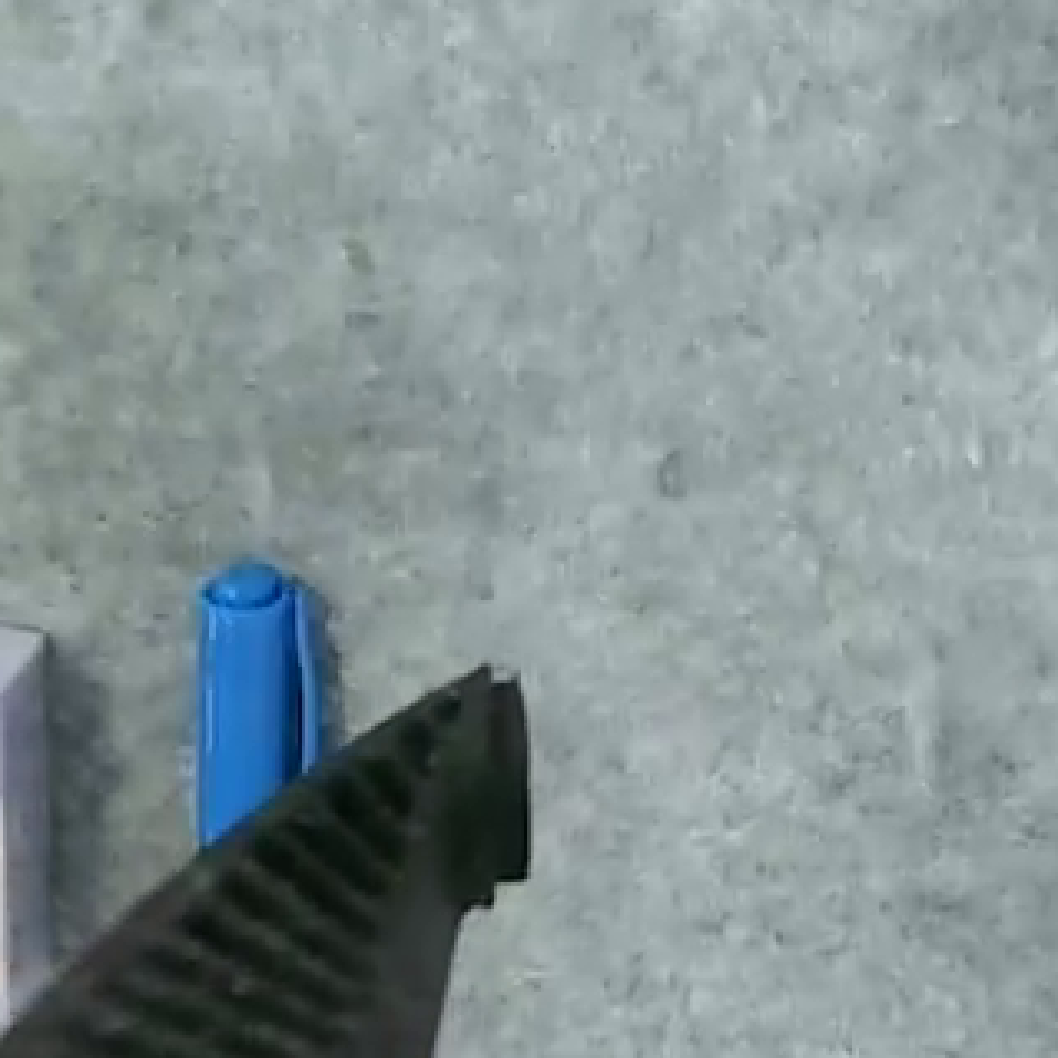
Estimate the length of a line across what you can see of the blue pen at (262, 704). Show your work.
Physical size ~ 1.5 cm
Edges: (200, 704), (320, 704)
Size in pixels = 320 - 200 = 120 px
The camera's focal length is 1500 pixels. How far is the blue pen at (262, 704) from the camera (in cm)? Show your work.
Depth = focal length * physical size / size in pixels = 1500 * 1.5 / 120 = 18.8 cm
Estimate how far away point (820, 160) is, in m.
0.173
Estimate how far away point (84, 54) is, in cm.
17.3
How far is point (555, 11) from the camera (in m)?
0.169
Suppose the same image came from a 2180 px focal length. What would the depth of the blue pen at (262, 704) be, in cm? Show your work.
Depth = focal length * physical size / size in pixels = 2180 * 1.5 / 120 = 27.2 cm
